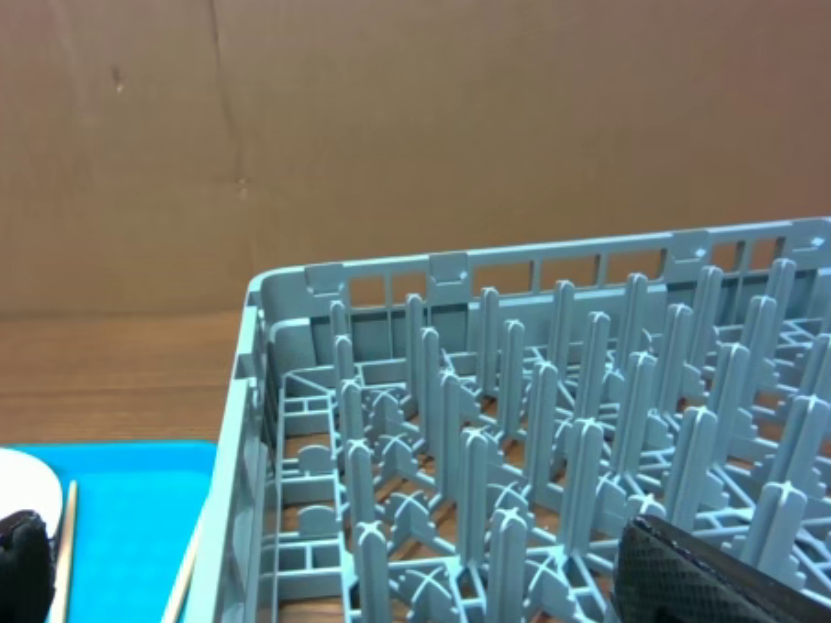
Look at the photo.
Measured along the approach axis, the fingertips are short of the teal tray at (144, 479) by 10 inches.
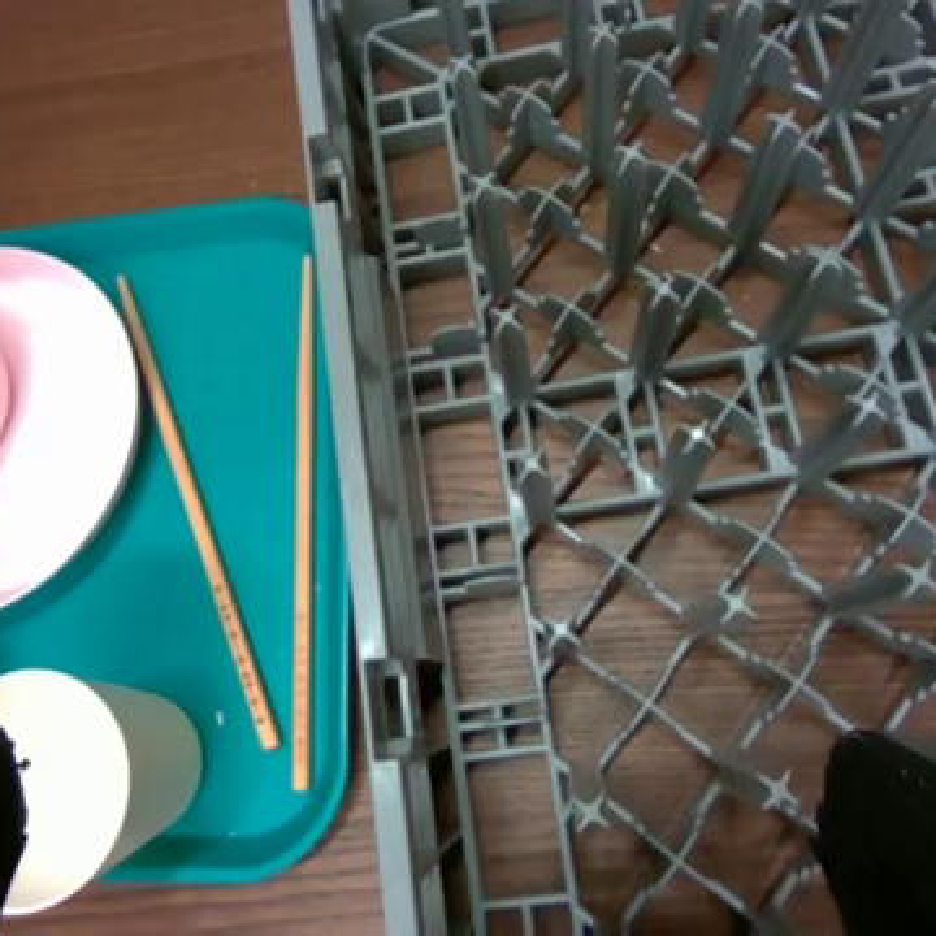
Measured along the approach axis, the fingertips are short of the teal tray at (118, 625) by 9 inches.
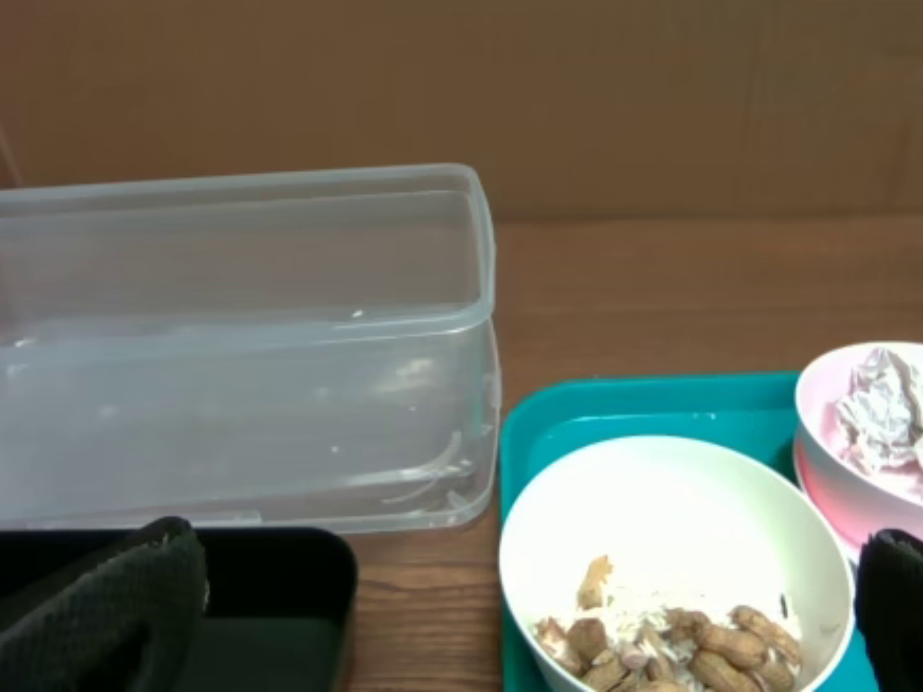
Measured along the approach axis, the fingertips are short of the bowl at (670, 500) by 6 inches.
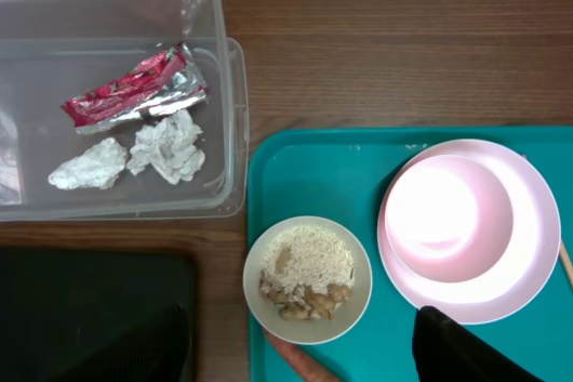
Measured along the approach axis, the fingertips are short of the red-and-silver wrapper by 11 inches.
